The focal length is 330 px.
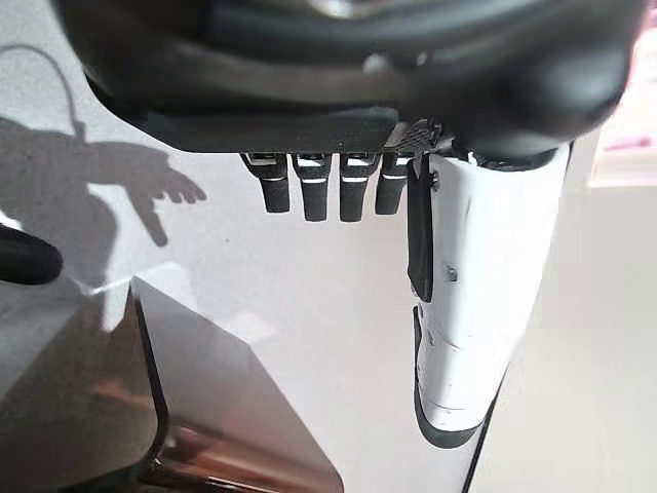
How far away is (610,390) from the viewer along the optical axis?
1.337 meters

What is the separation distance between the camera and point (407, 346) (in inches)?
44.98

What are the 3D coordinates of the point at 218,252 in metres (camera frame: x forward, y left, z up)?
(0.649, 0.235, -0.020)

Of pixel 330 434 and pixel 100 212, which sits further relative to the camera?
pixel 330 434

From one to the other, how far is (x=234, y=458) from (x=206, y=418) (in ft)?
0.142

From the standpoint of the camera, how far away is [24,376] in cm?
47.2

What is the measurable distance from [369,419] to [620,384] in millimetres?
1069

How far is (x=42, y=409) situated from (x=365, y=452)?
893 millimetres

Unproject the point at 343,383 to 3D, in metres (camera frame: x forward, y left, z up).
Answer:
(0.950, -0.015, -0.406)

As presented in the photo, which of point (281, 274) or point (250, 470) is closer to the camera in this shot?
point (250, 470)

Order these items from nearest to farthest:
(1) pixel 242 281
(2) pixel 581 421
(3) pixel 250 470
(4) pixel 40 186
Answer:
(3) pixel 250 470 → (4) pixel 40 186 → (1) pixel 242 281 → (2) pixel 581 421

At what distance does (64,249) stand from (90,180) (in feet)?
0.358

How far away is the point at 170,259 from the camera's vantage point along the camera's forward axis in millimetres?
591

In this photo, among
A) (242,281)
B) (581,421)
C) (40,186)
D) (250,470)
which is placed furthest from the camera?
(581,421)

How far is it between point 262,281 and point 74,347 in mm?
332

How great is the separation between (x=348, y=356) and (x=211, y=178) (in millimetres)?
616

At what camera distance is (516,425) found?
5.124ft

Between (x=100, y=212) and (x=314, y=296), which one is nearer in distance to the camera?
(x=100, y=212)

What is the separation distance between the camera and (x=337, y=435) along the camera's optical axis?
96.2 centimetres

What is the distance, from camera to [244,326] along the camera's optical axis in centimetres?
71.3

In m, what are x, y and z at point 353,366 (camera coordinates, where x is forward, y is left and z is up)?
(0.967, -0.045, -0.363)

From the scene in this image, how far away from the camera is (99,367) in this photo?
0.536 metres

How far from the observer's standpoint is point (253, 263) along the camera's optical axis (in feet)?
2.312
